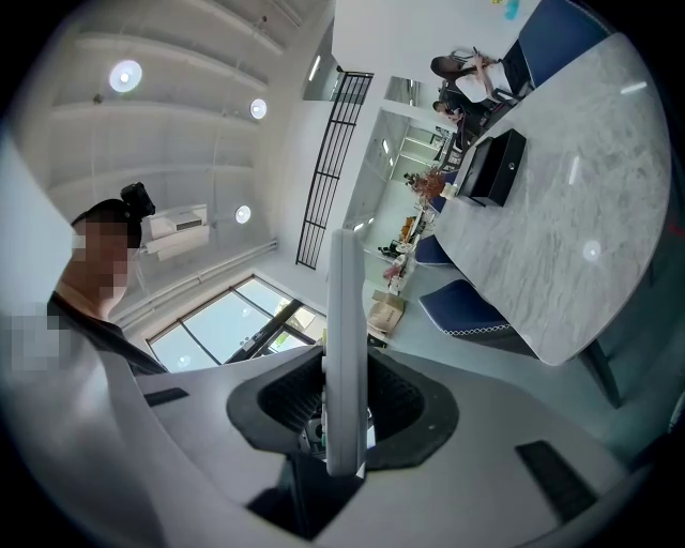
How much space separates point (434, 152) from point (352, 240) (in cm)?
709.2

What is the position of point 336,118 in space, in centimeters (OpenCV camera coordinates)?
(-17.1, -375.1, 318.3)

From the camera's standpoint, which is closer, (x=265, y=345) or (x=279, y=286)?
(x=265, y=345)

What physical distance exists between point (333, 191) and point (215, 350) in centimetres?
466.4

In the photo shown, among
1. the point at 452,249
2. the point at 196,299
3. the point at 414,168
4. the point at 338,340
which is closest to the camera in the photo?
the point at 338,340

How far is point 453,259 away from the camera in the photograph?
56.8 centimetres

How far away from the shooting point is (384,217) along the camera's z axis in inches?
239.59

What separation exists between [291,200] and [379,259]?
421.5cm

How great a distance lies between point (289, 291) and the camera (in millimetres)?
4416

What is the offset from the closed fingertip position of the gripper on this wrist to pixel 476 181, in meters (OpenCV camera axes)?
(0.456, -0.344, 0.306)

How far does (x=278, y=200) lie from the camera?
4.625 metres

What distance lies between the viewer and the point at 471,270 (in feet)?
1.361

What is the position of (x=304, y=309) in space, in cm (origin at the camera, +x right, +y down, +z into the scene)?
(-106.9, 115.6, 428.3)

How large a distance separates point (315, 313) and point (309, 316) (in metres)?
0.196

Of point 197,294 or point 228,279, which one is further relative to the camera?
point 228,279

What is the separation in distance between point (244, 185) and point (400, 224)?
5.614m

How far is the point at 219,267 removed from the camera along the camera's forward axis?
3.799 m

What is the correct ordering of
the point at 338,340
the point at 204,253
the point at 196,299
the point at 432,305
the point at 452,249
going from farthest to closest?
the point at 204,253, the point at 196,299, the point at 452,249, the point at 432,305, the point at 338,340

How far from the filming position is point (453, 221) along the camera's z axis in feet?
2.327

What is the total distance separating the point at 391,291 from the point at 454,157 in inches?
171.61

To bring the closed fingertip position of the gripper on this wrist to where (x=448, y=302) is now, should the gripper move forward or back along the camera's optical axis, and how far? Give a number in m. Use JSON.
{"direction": "forward", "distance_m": 0.335}

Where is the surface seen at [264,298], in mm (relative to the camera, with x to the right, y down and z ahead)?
(-2204, 851, 4229)

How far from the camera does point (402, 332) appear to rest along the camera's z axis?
2.828m

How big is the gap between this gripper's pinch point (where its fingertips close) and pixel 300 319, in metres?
4.244

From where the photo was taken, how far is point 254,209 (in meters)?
4.893

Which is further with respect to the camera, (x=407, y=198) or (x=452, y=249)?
(x=407, y=198)

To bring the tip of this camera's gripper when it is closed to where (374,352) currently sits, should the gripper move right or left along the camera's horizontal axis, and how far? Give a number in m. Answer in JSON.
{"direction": "right", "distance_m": 0.025}
